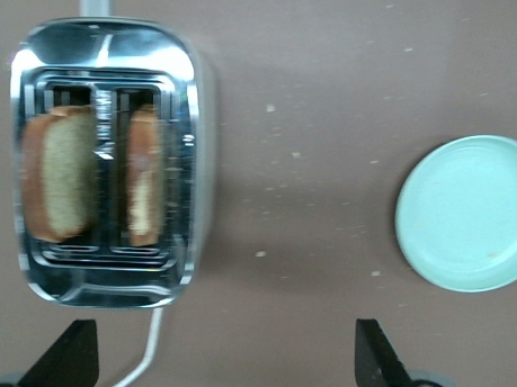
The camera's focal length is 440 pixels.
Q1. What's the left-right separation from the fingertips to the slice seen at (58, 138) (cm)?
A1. 14.2 to the left

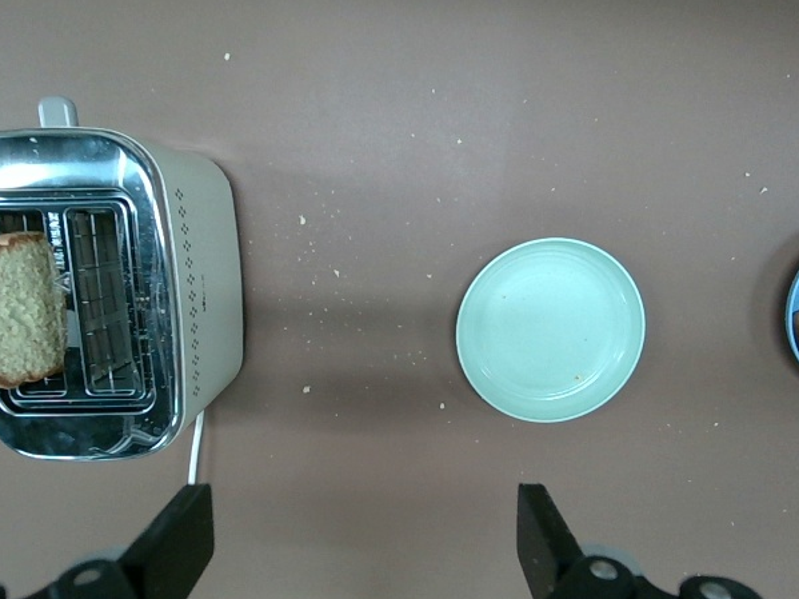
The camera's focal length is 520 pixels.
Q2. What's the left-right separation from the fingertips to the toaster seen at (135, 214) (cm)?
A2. 17.6 to the left

